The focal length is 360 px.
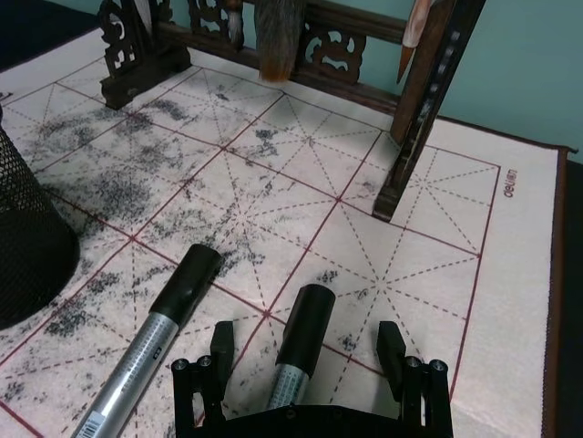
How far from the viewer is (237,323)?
195 mm

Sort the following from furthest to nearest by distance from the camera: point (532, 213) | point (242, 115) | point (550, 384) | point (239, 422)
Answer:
point (242, 115)
point (532, 213)
point (550, 384)
point (239, 422)

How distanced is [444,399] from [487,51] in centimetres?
28.4

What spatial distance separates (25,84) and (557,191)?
1.540 ft

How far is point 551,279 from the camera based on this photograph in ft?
0.715

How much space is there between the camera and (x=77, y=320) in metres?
0.192

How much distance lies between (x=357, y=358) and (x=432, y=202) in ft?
0.436

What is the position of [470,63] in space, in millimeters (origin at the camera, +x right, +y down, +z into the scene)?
(155, -133, 304)

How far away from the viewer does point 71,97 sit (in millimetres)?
326

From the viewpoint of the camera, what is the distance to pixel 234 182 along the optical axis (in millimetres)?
263

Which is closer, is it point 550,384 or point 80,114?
point 550,384

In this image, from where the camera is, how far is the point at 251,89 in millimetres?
346

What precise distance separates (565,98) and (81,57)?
0.456 metres

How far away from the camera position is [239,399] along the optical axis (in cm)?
17.2

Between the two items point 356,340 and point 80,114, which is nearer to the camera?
point 356,340

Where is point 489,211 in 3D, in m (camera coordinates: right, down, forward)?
(0.144, -0.006, 0.256)

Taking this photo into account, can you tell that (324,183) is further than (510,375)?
Yes

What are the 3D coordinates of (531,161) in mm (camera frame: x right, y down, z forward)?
(200, -48, 293)

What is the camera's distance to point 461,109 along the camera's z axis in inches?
13.06

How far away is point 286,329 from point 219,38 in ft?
0.732

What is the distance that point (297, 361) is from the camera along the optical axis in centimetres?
16.8

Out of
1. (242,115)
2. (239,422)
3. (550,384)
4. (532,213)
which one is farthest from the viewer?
(242,115)

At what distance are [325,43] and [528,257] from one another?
193mm
